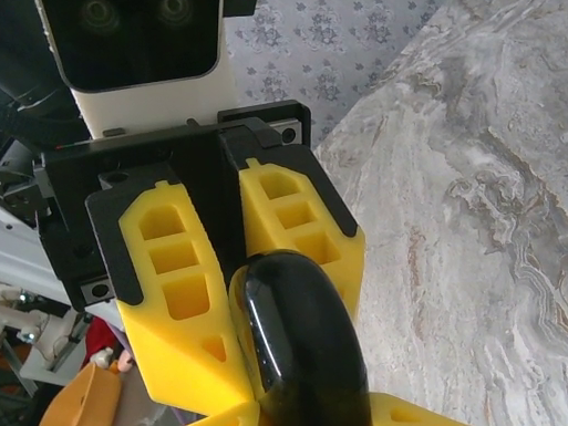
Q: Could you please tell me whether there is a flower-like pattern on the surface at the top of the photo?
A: Yes, the surface at the top has a flower-like pattern.
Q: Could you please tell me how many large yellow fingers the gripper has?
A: Two fingers
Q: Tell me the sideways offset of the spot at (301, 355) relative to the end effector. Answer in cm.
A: left by 0.2
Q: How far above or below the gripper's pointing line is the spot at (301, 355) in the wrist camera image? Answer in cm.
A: up by 2.3
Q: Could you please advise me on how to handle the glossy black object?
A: Keep a firm but gentle grip on it, since its smooth surface could slip or get scratched.
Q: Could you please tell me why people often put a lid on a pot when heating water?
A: A lid keeps the heat in, so the water boils faster.
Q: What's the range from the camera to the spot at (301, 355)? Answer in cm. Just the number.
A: 7.7
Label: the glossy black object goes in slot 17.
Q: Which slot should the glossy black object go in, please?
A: Slot 17
